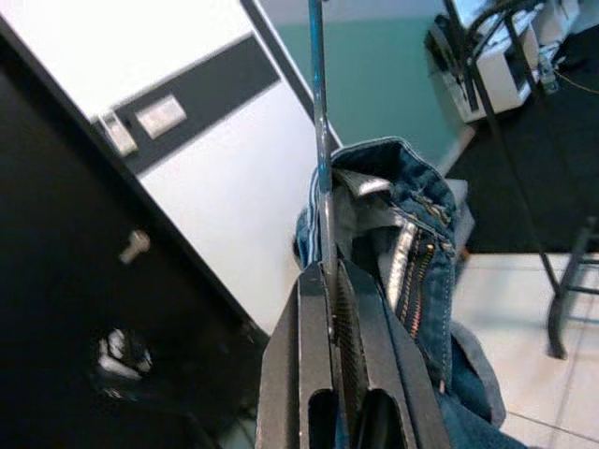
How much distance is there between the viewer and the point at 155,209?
3.755 feet

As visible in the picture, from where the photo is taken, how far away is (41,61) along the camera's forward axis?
102.7cm

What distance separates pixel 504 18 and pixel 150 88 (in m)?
0.979

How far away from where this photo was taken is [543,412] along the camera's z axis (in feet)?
2.907

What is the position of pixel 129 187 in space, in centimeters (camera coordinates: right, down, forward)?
(-49.3, -9.4, 112.1)

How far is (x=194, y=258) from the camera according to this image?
1207mm

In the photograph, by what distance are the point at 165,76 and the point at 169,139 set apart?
0.202 m

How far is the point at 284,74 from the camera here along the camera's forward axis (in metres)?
1.418

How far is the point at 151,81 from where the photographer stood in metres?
1.175

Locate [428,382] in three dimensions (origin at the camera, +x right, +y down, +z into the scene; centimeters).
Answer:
(2.4, 3.0, 7.1)

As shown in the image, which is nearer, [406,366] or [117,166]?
[406,366]

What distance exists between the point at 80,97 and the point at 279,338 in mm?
1219

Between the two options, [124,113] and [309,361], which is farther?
[124,113]

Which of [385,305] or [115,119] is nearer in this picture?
[385,305]

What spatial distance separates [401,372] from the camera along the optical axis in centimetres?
7.1

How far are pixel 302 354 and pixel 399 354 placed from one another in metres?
0.019

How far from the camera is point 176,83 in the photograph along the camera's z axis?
1213 millimetres
